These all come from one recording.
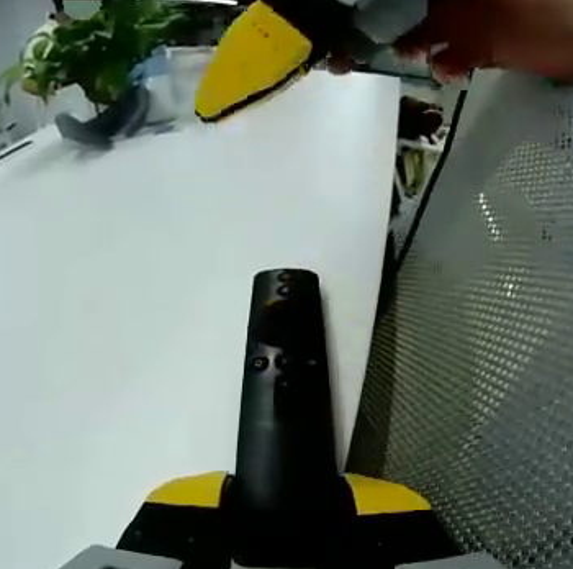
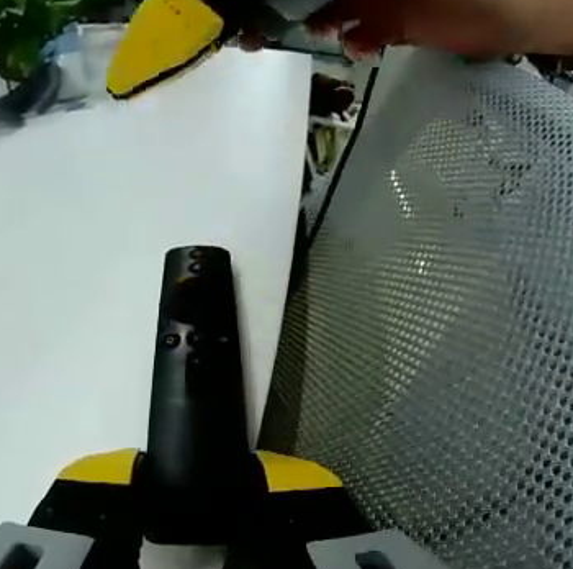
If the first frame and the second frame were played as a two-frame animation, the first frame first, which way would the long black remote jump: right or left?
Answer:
Left.
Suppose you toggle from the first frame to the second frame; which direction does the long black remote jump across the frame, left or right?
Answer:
Left.
